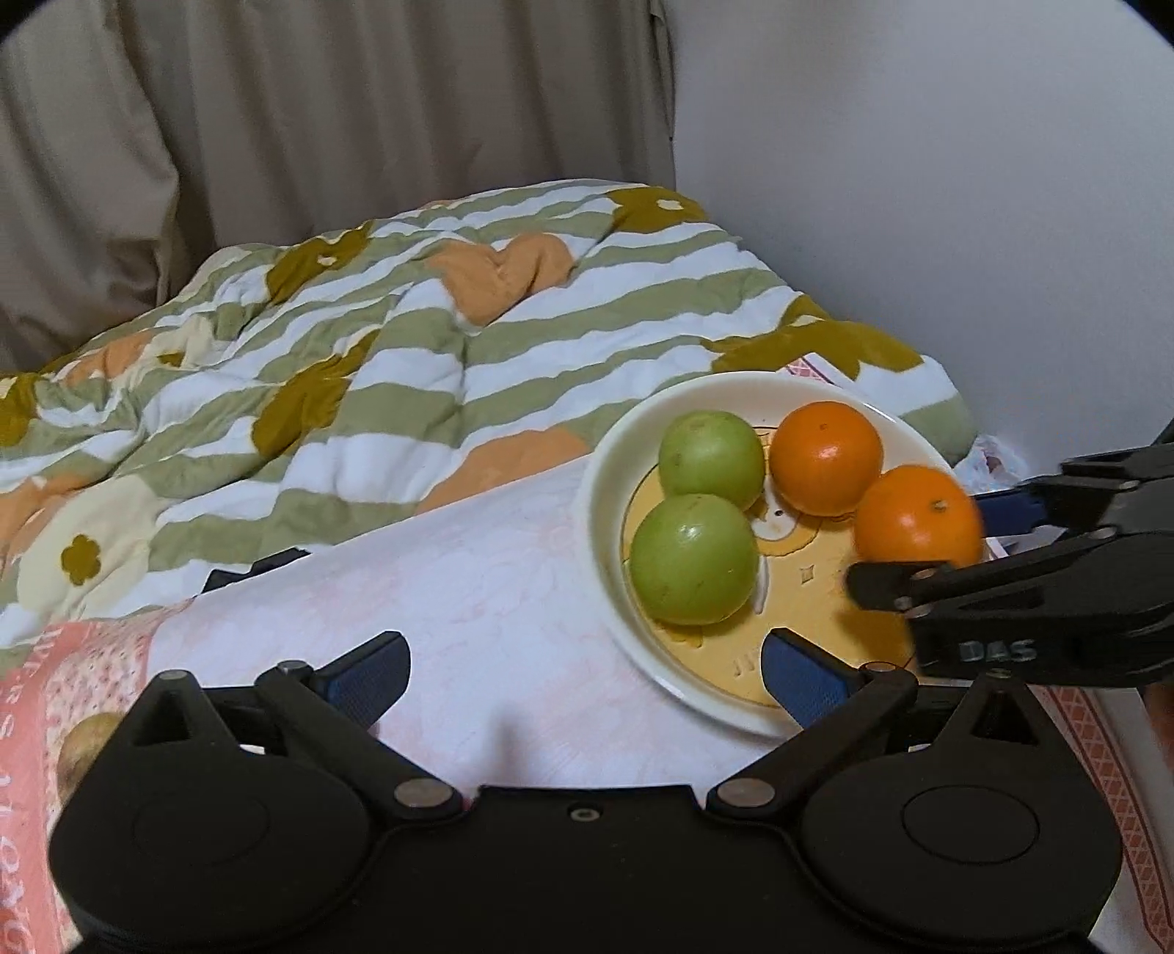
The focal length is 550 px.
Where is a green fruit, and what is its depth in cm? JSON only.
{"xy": [695, 551], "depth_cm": 20.7}
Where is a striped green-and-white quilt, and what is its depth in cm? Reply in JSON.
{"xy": [328, 389], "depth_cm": 60.2}
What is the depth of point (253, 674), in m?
0.232
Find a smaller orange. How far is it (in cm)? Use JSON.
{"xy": [915, 514], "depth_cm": 17.9}
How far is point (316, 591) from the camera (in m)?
0.261
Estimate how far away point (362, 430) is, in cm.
52.5
